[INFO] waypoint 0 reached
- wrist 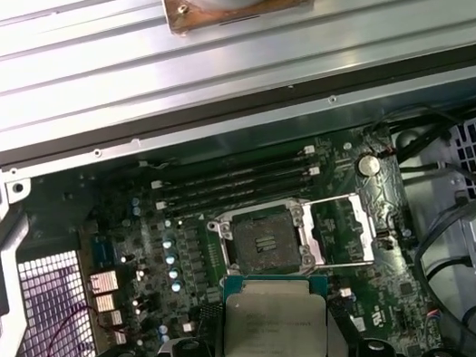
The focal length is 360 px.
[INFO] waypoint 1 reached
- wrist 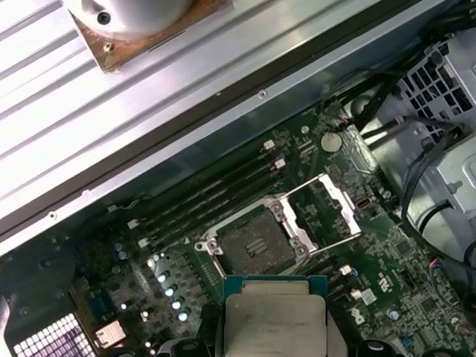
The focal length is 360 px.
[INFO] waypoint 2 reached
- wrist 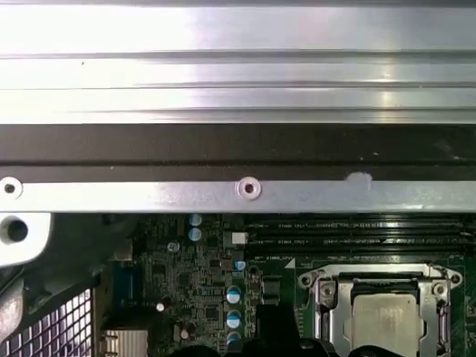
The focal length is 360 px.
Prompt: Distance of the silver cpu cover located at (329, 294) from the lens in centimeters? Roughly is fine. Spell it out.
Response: twenty-one centimetres

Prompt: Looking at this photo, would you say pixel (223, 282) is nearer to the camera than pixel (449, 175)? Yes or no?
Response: no

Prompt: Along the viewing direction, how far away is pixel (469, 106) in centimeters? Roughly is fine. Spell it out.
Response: twenty-five centimetres

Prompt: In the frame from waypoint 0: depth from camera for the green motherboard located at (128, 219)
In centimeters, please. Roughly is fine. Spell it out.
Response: thirty-five centimetres

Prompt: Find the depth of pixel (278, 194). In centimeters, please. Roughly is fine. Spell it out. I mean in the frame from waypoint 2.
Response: seven centimetres

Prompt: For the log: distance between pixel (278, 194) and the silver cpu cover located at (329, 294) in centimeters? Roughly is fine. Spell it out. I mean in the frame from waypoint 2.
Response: sixteen centimetres

